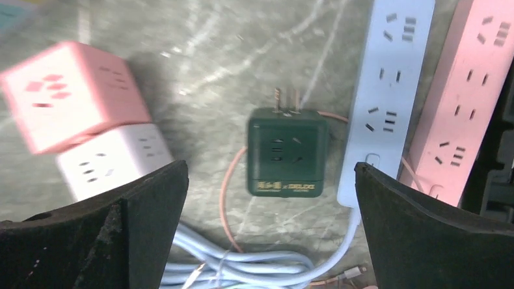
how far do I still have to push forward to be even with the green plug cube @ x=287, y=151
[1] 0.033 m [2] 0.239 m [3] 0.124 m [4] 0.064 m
[1] 0.033 m
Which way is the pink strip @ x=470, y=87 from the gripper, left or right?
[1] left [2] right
[2] right
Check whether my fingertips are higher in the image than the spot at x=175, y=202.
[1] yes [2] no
[1] yes
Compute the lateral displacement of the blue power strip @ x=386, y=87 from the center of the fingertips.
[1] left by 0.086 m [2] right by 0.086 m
[2] right by 0.086 m
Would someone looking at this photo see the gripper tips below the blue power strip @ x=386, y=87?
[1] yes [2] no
[1] yes
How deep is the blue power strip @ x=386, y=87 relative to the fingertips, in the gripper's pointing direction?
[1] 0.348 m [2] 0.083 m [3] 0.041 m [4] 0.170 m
[2] 0.083 m
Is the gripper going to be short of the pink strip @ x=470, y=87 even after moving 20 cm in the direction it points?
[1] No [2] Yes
[1] No
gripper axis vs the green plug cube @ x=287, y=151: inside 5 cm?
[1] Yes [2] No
[1] Yes
